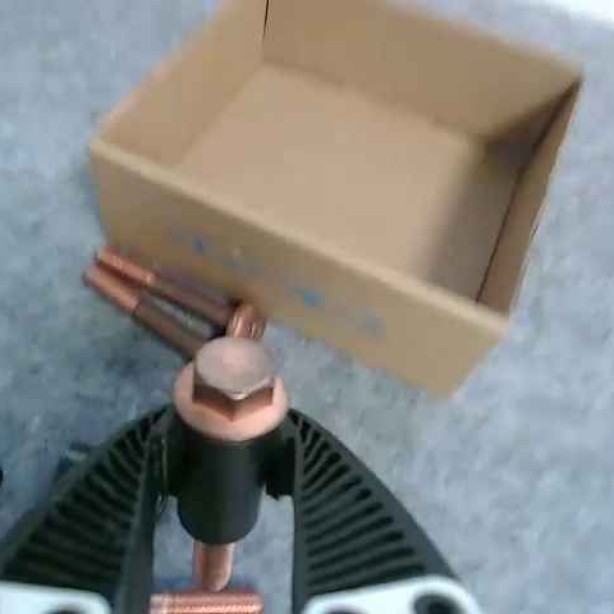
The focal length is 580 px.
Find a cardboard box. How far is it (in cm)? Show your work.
Pixel: (346, 301)
Endpoints: (124, 101), (534, 235)
Span in pixels = sqrt((534 - 124)^2 + (235 - 101)^2) = 431 px
Actual span ≈ 15.8 cm
Distance from the camera = focal length * actual span / span in pixels = 580 * 15.8 / 431 = 21.3 cm
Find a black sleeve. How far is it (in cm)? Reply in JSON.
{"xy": [219, 494], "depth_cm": 11.6}
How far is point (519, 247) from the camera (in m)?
0.211
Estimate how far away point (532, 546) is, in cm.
19.4
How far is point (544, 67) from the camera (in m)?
0.252
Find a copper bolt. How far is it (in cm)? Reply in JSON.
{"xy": [232, 380], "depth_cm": 10.5}
